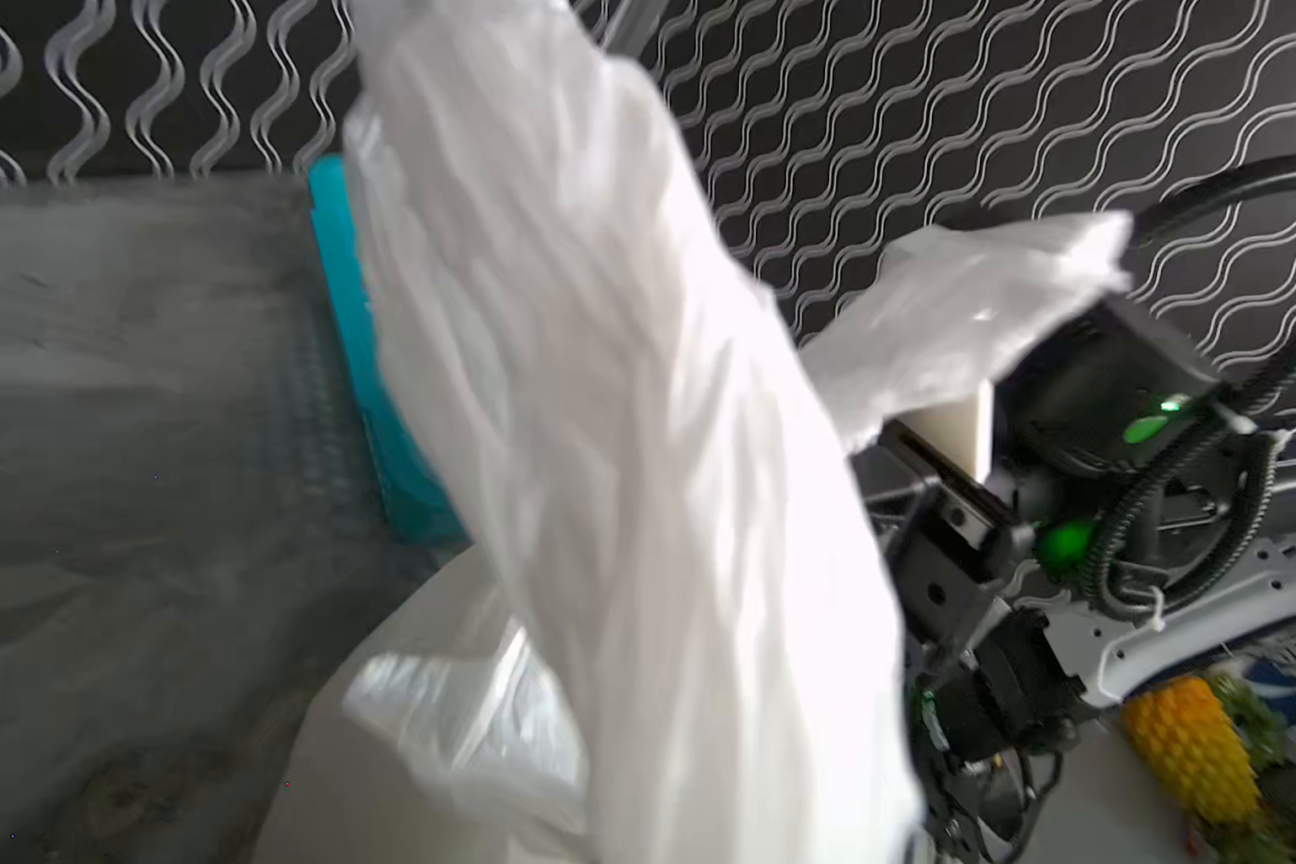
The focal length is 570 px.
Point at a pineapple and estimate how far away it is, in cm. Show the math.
Location: (1179, 725)
Edges: (1157, 777), (1237, 733)
Span in pixels = sqrt((1237 - 1157)**2 + (777 - 733)**2) = 91 px
Actual span ~ 10.6 cm
Depth = focal length * actual span / span in pixels = 570 * 10.6 / 91 = 66.4 cm
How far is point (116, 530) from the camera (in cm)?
27.7
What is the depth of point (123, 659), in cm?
25.1
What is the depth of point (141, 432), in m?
0.309
